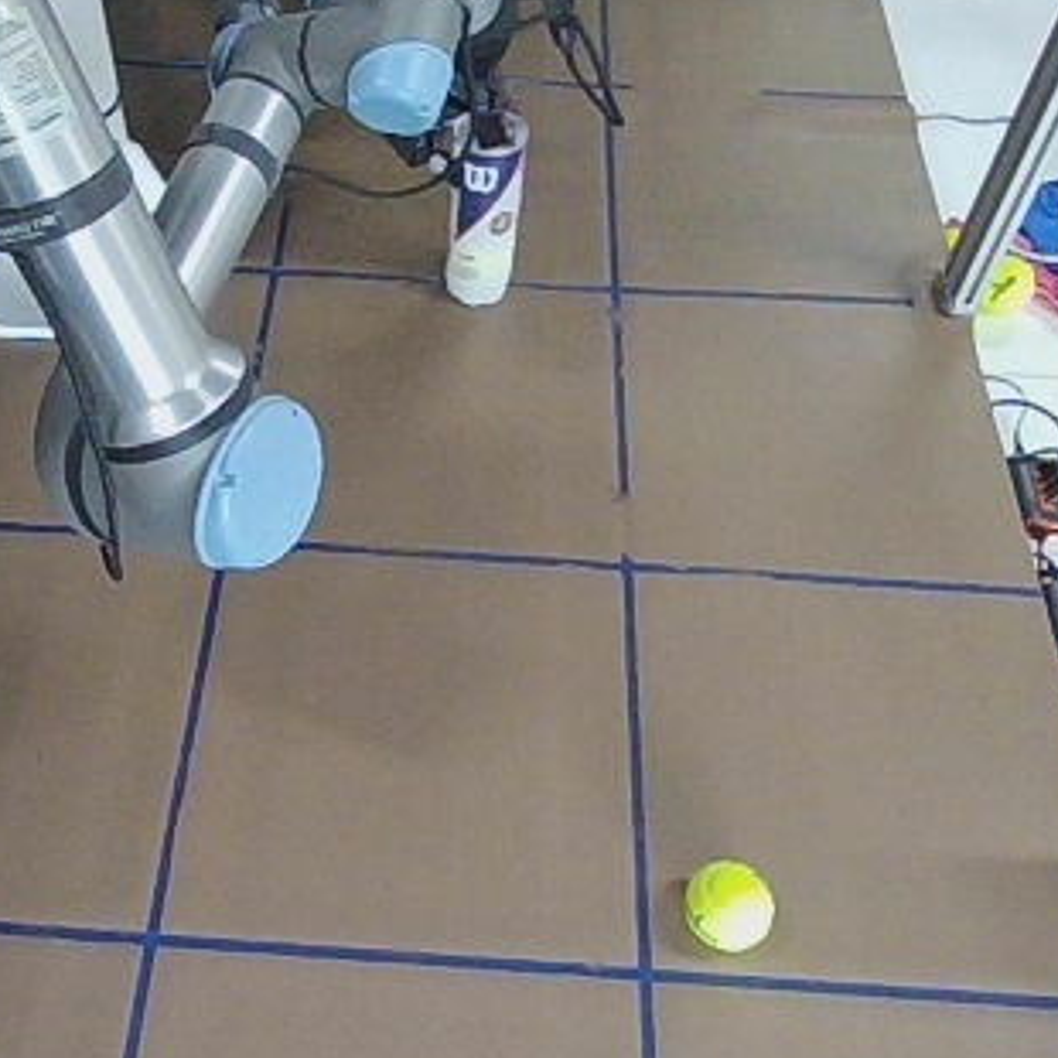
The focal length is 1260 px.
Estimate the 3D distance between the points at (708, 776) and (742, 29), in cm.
118.4
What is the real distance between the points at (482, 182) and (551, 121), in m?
0.40
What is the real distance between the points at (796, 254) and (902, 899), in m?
0.80
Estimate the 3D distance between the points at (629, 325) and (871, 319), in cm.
27.9
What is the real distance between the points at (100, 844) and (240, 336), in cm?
61.7
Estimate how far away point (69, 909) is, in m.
1.03
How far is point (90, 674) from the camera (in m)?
1.16
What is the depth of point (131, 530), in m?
0.86
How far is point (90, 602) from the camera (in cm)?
120.9
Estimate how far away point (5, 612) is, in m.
1.20
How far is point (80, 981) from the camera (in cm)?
100.4
